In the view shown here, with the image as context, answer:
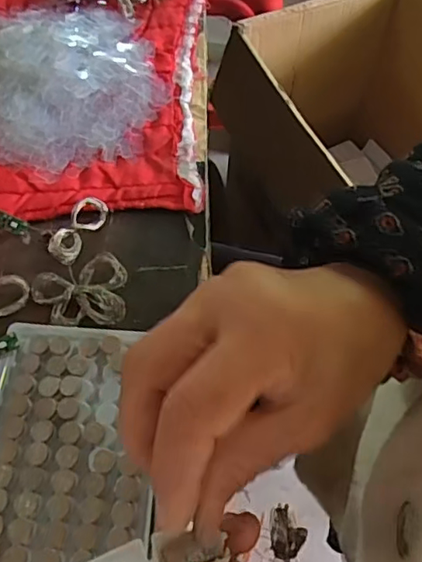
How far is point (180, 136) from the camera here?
1.323 ft

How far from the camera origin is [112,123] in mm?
403

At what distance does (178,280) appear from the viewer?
357 mm

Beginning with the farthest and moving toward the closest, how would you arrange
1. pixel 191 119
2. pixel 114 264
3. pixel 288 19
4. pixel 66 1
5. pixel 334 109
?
pixel 334 109
pixel 288 19
pixel 66 1
pixel 191 119
pixel 114 264

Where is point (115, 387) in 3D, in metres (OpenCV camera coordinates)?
(-0.053, 0.059, 0.320)

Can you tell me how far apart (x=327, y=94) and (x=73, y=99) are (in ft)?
2.33

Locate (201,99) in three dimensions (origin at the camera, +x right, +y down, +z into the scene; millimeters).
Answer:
(-8, -143, 425)

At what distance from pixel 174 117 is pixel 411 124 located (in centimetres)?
84.1

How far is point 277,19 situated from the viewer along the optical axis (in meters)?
0.81

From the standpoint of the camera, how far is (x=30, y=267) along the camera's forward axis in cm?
35.6

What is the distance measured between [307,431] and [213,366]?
5.1 centimetres

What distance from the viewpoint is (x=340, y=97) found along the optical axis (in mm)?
1018

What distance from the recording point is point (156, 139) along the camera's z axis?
15.78 inches

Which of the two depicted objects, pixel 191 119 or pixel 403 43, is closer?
pixel 191 119

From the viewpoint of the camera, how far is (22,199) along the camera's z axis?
0.37m

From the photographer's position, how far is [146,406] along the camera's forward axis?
19.9 centimetres

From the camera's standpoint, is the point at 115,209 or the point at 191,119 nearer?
the point at 115,209

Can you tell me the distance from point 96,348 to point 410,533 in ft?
0.60

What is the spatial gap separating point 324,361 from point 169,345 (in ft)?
0.18

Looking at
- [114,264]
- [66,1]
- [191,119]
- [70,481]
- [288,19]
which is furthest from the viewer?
[288,19]

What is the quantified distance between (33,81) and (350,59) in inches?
28.10

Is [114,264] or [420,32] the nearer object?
[114,264]

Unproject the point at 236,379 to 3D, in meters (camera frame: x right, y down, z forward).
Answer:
(0.008, 0.031, 0.183)
